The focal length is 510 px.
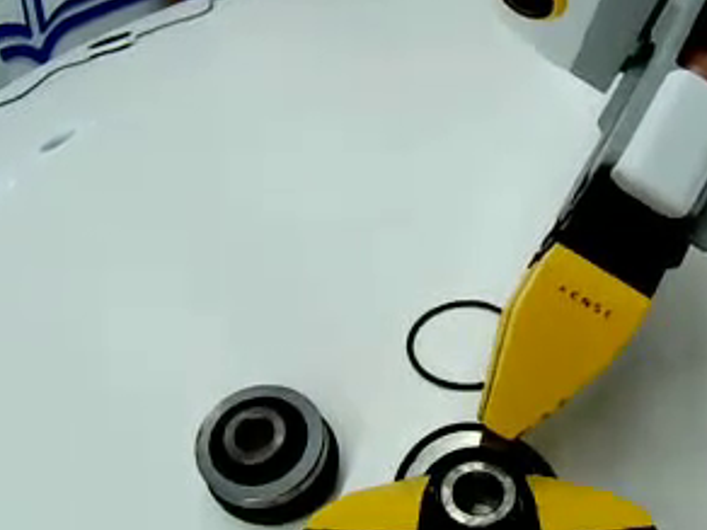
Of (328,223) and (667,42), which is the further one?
(328,223)

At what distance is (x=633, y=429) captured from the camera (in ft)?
0.466

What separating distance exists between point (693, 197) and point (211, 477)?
14.6cm

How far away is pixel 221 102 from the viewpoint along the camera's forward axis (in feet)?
1.429

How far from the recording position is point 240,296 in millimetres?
226

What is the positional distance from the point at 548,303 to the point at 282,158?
248 millimetres

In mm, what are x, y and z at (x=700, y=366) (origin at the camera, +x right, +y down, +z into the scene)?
(124, 39, 153)

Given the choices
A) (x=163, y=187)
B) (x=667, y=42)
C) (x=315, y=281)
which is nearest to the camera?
(x=667, y=42)

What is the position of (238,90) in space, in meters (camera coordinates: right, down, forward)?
(-0.113, -0.160, 0.457)

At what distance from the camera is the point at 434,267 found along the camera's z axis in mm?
221

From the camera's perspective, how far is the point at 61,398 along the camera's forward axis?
0.630 feet

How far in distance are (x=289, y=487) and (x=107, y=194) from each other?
0.897ft

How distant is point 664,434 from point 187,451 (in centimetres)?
16.1

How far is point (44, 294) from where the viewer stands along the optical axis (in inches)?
9.93

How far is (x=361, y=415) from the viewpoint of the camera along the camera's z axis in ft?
0.553

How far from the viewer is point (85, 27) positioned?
2000 millimetres

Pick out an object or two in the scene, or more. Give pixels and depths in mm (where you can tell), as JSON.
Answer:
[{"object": "loose rubber ring", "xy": [458, 344]}, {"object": "small metal wheel", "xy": [478, 514], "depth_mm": 116}]

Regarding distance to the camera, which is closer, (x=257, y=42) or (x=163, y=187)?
(x=163, y=187)
